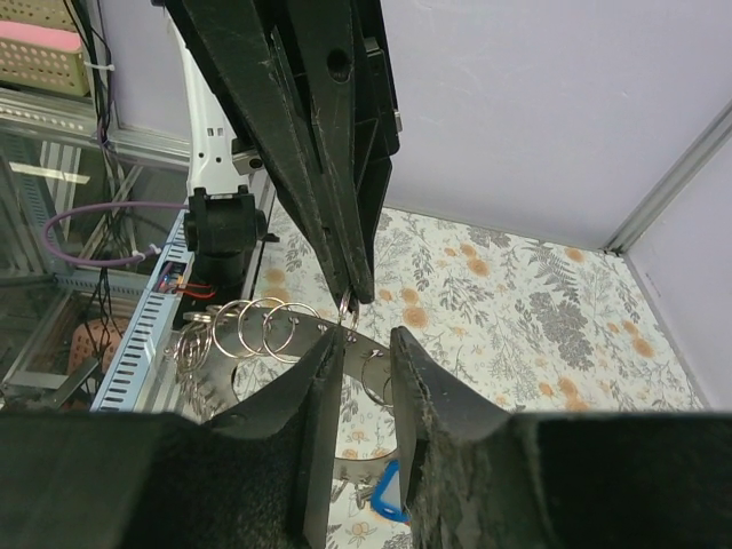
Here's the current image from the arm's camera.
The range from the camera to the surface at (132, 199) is 72.1cm.
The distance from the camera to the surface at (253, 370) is 53.6cm.
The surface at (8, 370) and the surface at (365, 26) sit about 87.0cm from each other.
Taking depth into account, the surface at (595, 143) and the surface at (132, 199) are 80.4cm apart.
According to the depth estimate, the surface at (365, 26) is 17.4cm from the camera.
